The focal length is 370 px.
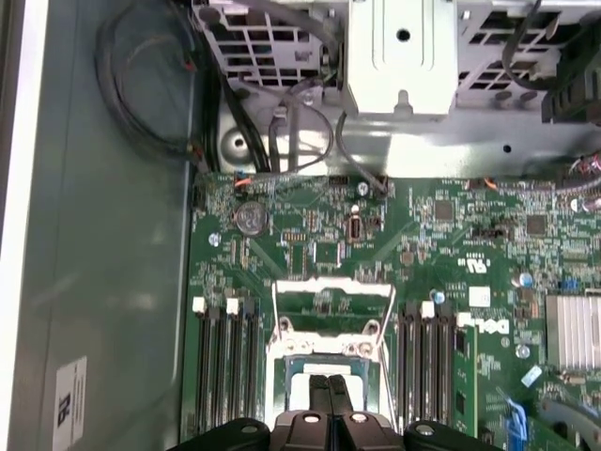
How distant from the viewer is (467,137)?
25.2 cm

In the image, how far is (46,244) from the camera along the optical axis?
0.381 feet

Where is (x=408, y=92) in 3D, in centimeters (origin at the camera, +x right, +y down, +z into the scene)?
(4.6, -5.9, 16.0)

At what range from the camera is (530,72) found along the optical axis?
0.219 m

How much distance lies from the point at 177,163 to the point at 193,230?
4.5 cm

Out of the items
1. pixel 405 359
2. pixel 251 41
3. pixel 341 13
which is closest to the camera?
pixel 341 13

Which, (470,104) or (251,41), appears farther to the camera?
(470,104)

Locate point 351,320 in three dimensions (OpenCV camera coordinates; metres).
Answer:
(0.032, 0.057, 0.232)

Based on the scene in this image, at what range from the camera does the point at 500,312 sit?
0.229 metres

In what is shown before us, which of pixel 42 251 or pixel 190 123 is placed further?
pixel 190 123

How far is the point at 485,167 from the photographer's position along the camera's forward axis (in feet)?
0.821

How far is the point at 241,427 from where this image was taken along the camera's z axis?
98mm

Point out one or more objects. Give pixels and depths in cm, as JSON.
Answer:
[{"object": "green board", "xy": [310, 235], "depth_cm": 23.8}, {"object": "cpu cover", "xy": [333, 282], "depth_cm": 23.2}]

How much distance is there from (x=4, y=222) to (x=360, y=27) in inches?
6.05

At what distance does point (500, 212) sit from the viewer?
23.4cm

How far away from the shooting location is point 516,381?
22.5cm

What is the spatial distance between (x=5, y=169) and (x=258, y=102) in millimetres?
184

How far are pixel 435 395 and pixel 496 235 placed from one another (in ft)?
0.342
